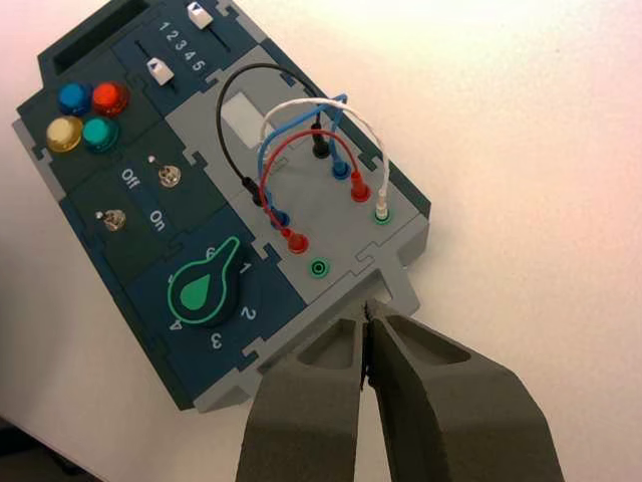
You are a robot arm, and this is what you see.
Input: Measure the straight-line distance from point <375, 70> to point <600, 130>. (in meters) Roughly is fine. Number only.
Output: 0.22
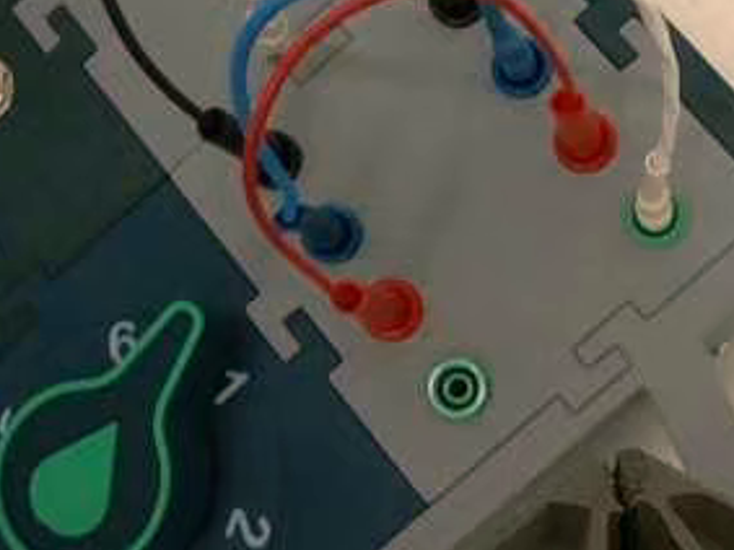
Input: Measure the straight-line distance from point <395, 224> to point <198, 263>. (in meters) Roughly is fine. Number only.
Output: 0.05
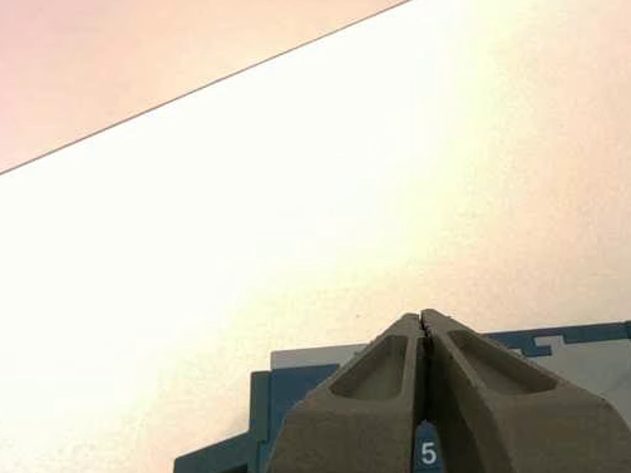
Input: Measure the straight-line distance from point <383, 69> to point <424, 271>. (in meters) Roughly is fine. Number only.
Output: 0.22
